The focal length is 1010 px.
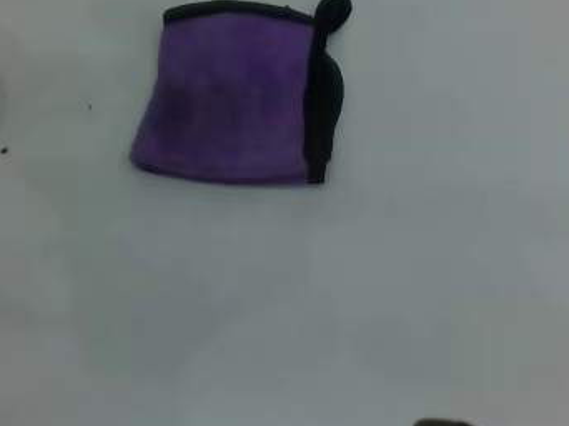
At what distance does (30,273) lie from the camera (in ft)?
1.758

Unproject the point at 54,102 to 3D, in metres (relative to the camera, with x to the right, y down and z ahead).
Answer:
(-0.137, -0.066, 0.595)

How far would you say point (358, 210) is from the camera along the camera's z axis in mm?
557

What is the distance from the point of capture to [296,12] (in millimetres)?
612

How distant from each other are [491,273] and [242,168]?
0.481 ft

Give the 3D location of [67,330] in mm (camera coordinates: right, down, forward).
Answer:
(-112, 61, 519)

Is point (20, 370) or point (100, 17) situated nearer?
point (20, 370)

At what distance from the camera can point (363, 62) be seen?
603mm

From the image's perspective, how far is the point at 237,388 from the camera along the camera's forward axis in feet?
1.657

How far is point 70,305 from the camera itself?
52.6 centimetres

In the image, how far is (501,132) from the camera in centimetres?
58.0

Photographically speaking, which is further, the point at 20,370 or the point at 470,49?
the point at 470,49

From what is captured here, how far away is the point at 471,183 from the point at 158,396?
20.7 cm

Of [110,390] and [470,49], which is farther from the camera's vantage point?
[470,49]

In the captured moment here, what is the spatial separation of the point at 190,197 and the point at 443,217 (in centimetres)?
13.9

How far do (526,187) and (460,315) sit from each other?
0.087m

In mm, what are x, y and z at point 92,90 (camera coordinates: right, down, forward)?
(-115, -73, 599)

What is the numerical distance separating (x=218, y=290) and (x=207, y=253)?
2.3 centimetres

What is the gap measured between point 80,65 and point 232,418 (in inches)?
9.50

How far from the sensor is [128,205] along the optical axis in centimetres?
55.9

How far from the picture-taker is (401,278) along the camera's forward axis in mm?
536
